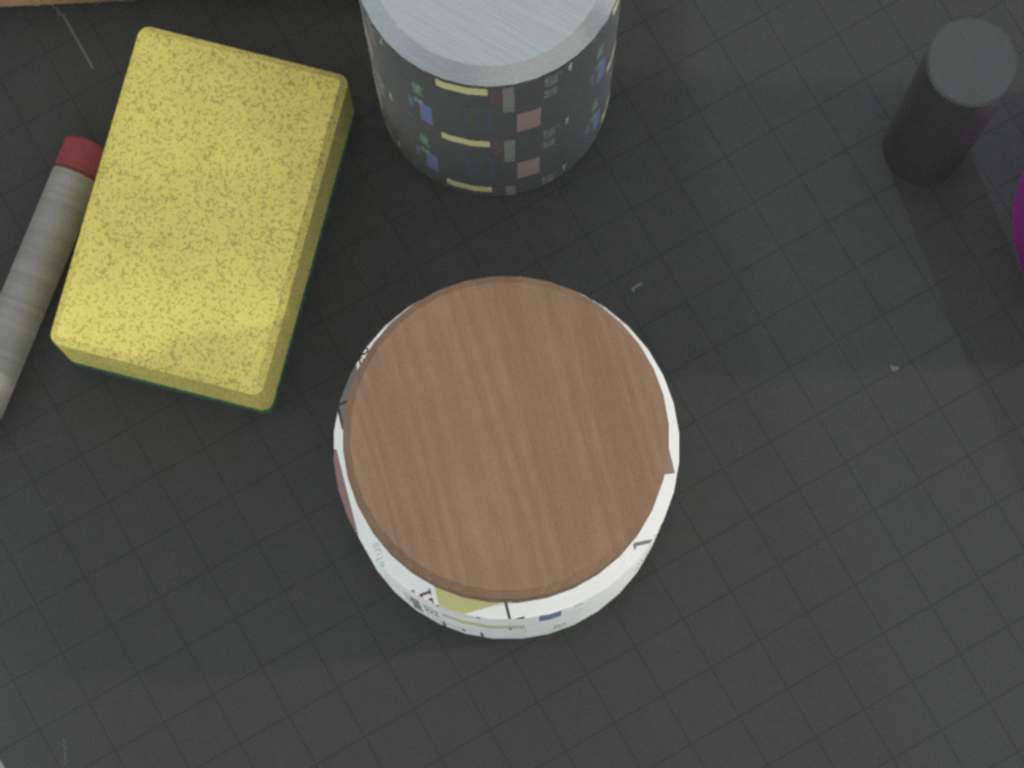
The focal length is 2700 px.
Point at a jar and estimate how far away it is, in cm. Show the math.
Location: (506, 455)
Edges: (360, 539), (659, 371)
Size in the image = sqrt((659 - 360)^2 + (539 - 371)^2) = 343 px
Physical size ≈ 8.6 cm
Distance from the camera = focal length * physical size / size in the image = 2700 * 8.6 / 343 = 67.7 cm
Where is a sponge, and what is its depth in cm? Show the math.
Location: (205, 220)
Edges: (158, 386), (250, 52)
Size in the image = sqrt((250 - 158)^2 + (386 - 52)^2) = 346 px
Physical size ≈ 9.5 cm
Distance from the camera = focal length * physical size / size in the image = 2700 * 9.5 / 346 = 74.1 cm
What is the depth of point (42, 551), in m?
0.753
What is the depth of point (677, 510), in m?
0.754
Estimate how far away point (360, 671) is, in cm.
74.7
